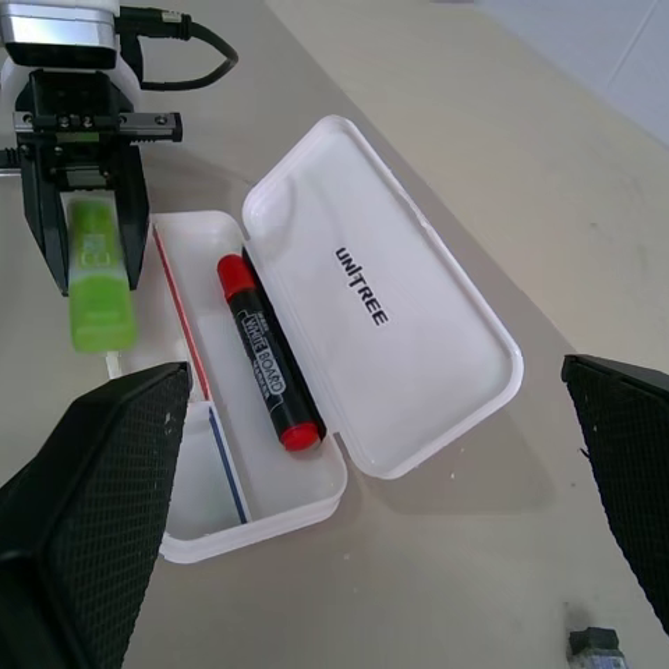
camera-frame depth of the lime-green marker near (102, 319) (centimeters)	25.2
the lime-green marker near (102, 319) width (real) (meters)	0.026
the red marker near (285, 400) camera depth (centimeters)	25.6
